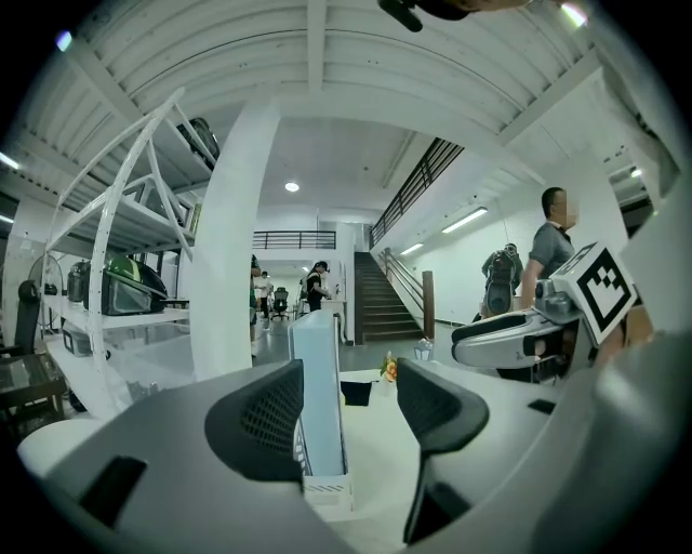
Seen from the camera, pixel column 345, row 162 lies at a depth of 5.2 m.
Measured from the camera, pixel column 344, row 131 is 3.9 m away.
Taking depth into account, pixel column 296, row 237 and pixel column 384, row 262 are 3.9 m apart.
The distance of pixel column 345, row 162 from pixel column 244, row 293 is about 6.2 m.
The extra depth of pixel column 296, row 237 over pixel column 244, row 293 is 5.9 m.
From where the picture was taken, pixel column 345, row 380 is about 0.6 m away.
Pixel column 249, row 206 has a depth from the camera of 0.8 m.
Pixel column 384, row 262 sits 5.2 m from the camera.
